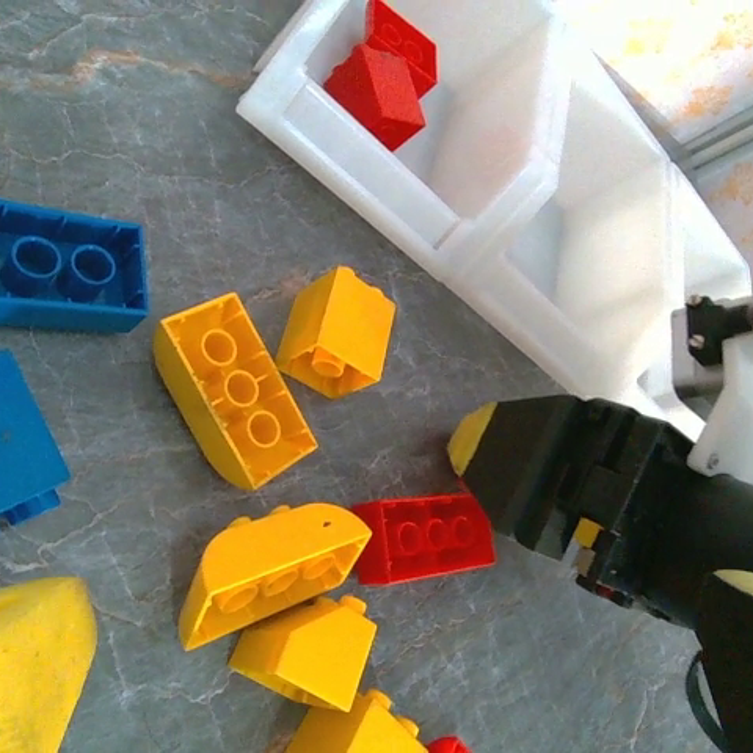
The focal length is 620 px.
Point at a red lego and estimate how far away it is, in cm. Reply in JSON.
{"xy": [427, 537], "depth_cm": 25.3}
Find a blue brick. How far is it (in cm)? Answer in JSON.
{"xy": [40, 291], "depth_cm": 18.5}
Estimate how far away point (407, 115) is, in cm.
30.3
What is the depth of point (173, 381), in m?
0.210
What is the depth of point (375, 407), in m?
0.283
